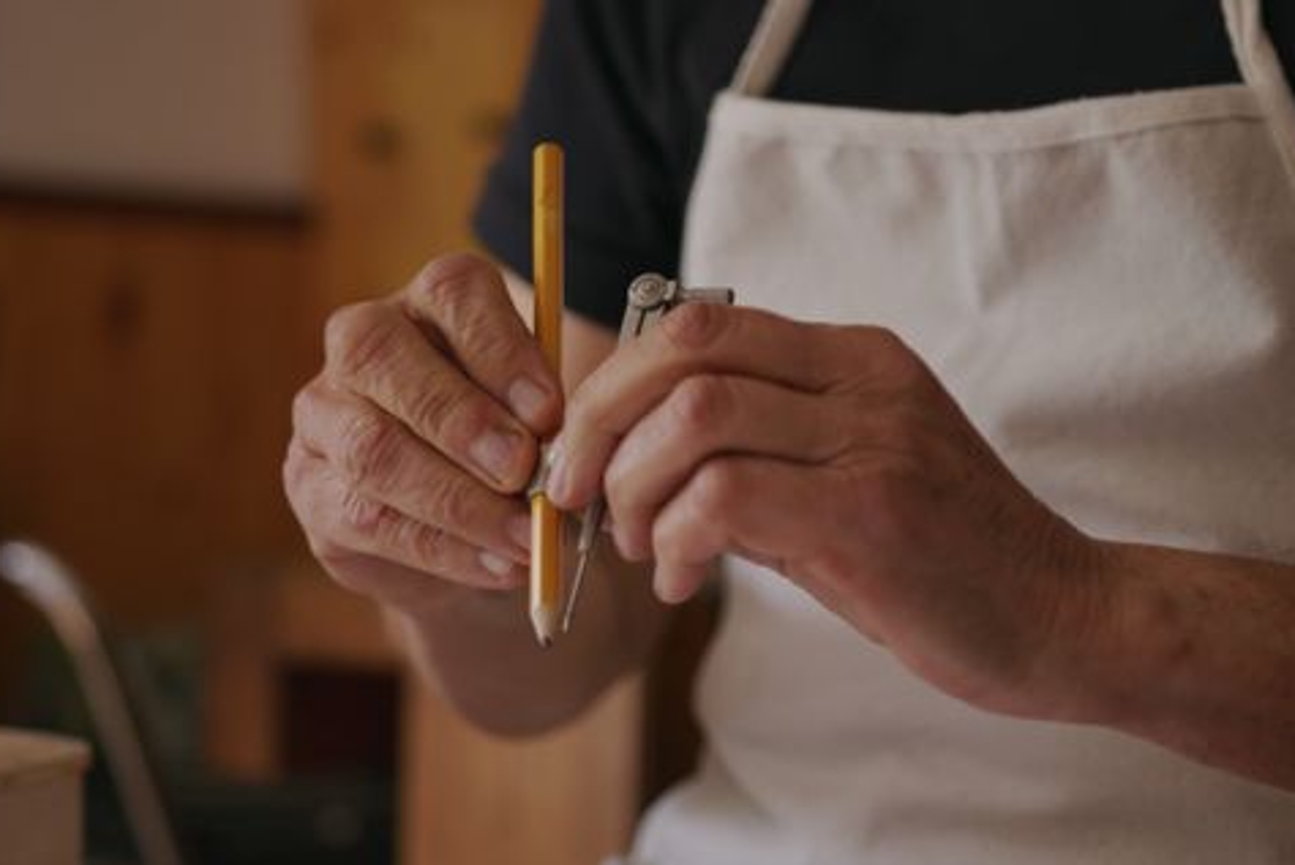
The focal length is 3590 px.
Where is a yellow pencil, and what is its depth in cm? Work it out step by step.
Pixel: (554, 361)
Edge pixels: (543, 645), (549, 143)
Size in the image = sqrt((549 - 543)^2 + (645 - 143)^2) = 502 px
Physical size ≈ 17.0 cm
Distance = focal length * physical size / size in the image = 3590 * 17.0 / 502 = 121.6 cm
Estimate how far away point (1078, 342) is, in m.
1.368
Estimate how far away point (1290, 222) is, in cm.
135.1
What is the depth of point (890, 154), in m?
1.427
